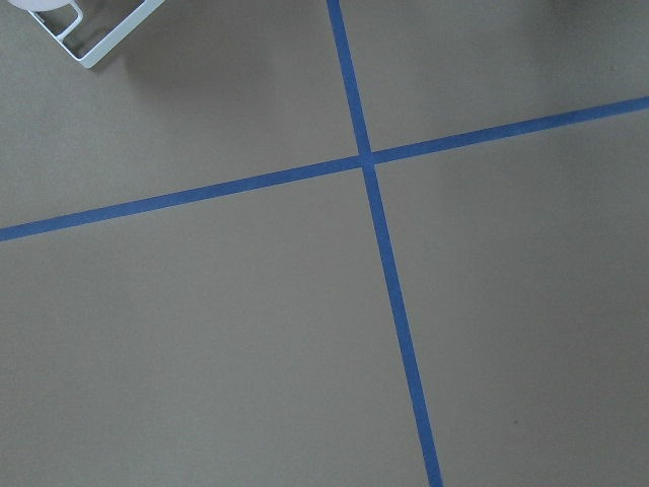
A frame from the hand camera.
How much distance separates the camera from point (463, 101) (centimeters)? A rough figure will do. Reply in plain English.
=> Its depth is about 37 centimetres.
I want to know how far point (310, 257) is from point (463, 101). Report lengths in centimeters. A rough figure will do. Reply in plain English.
=> Roughly 17 centimetres in a straight line.
In three-dimensional space, how far apart are point (604, 401) and point (32, 79) (centimeters)? A rough figure will do. Reply in plain English.
=> Around 51 centimetres, point to point.
Compute the depth of point (184, 461) in camera coordinates. Report lengths in centimeters. A rough figure will do. Reply in plain English.
=> Somewhere near 36 centimetres.
need distance point (542, 433) to point (604, 183)
Report lengths in centimeters. A rough figure will do. Reply in plain English.
=> About 20 centimetres.
